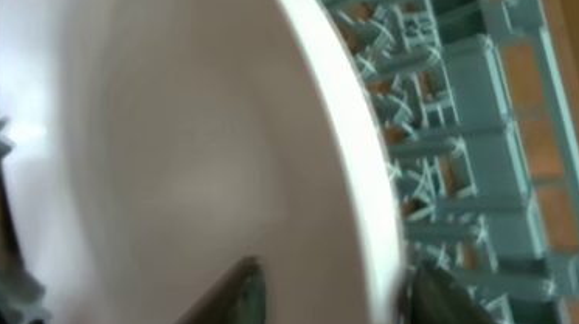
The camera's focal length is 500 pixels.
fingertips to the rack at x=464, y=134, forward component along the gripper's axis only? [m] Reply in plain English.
About 0.267m along the axis.
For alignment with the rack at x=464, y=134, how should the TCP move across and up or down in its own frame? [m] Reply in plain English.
Shift 0.097m right and 0.111m down.
